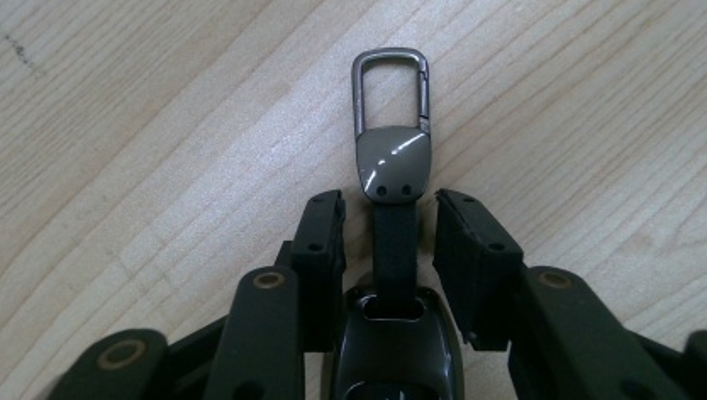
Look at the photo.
The range from the camera to the black strap at pixel (x=394, y=251) is 9 cm.
The range from the camera to the grey metal carabiner at pixel (x=392, y=90) is 11 cm.
The range from the camera to the surface at (x=377, y=212) is 9 cm.
The range from the camera to the surface at (x=217, y=221) is 11 cm.
The range from the camera to the surface at (x=350, y=14) is 10 cm.
The range from the camera to the surface at (x=387, y=100) is 11 cm.
The depth of the surface at (x=321, y=326) is 8 cm.
Between the grey metal carabiner at pixel (x=392, y=90) and the black strap at pixel (x=394, y=251), the distance is 5 cm.
